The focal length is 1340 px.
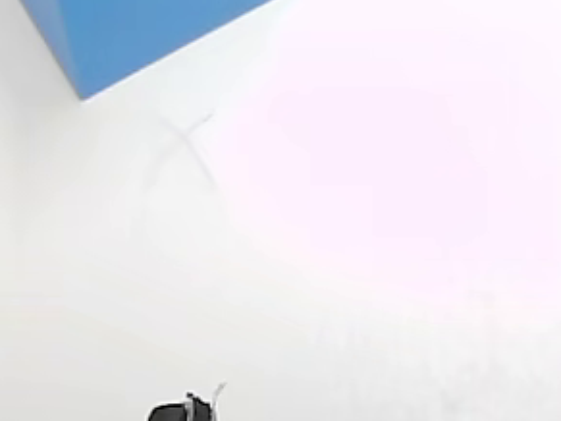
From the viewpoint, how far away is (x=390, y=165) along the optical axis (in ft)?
0.766

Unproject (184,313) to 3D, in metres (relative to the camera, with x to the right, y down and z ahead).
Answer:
(-0.016, 0.017, 0.223)

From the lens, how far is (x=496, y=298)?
223 millimetres

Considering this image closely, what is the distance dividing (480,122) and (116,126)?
0.212ft

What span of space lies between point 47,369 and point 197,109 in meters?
0.054

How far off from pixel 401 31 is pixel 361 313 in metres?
0.054

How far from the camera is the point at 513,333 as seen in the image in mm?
220

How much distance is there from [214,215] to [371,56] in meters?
0.041

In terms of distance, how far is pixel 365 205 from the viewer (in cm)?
23.1

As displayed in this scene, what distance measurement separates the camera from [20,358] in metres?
0.219

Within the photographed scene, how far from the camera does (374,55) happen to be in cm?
24.0

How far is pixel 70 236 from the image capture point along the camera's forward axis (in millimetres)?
226

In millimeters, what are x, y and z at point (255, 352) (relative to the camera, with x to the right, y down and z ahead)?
(-4, 24, 222)

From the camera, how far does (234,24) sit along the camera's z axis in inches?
9.61

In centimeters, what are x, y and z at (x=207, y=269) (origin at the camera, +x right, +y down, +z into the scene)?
(-1.2, 1.0, 22.5)

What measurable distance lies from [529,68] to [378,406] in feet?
0.224

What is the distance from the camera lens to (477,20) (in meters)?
0.243

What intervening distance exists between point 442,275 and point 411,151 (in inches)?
0.91
